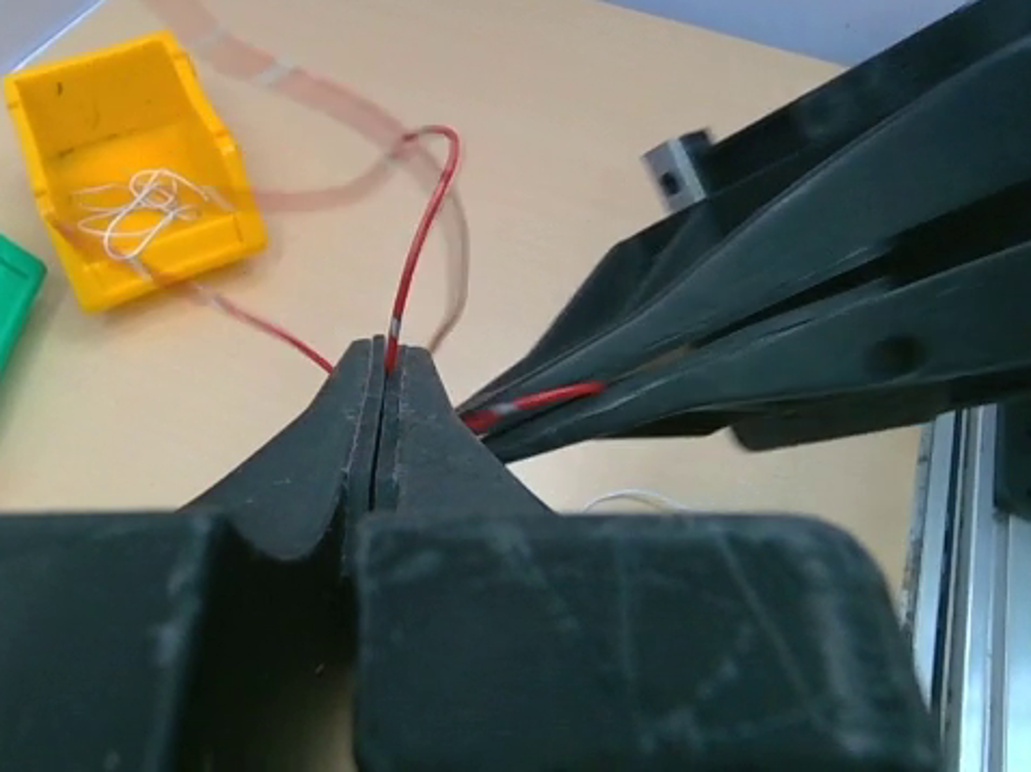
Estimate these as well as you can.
Quick check: width of the yellow bin?
A: 11.9 centimetres
B: 17.2 centimetres
A: 11.9 centimetres
